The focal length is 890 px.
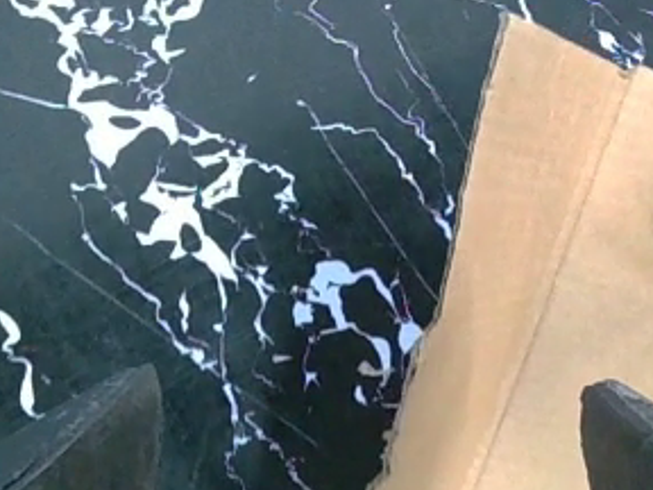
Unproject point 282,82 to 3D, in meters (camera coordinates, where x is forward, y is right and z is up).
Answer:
(0.293, -0.014, 0.053)

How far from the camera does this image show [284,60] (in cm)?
29.5

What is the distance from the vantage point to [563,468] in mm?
229

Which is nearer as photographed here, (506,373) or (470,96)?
(506,373)

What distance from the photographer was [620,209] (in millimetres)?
208

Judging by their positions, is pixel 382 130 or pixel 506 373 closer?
pixel 506 373

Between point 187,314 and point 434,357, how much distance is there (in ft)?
0.30

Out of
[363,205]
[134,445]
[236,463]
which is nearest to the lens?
[134,445]

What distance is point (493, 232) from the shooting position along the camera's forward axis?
0.657 feet

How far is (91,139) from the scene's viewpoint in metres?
0.28

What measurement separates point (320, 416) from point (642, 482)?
0.524ft

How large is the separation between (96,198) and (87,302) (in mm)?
32

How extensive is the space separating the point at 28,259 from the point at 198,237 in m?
0.05

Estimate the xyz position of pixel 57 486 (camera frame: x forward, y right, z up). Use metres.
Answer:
(0.104, -0.031, -0.028)

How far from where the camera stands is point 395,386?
270mm

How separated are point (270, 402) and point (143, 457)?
0.12 metres

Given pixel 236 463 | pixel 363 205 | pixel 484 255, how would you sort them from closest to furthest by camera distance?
pixel 484 255 < pixel 236 463 < pixel 363 205

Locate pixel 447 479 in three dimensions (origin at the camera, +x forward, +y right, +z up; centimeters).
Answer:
(22.3, 3.1, -6.0)

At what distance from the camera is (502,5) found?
311 mm

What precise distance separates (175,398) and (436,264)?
91 millimetres

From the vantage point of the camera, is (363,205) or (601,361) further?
(363,205)

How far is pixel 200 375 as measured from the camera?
26.4cm

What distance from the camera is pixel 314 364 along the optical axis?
269 mm
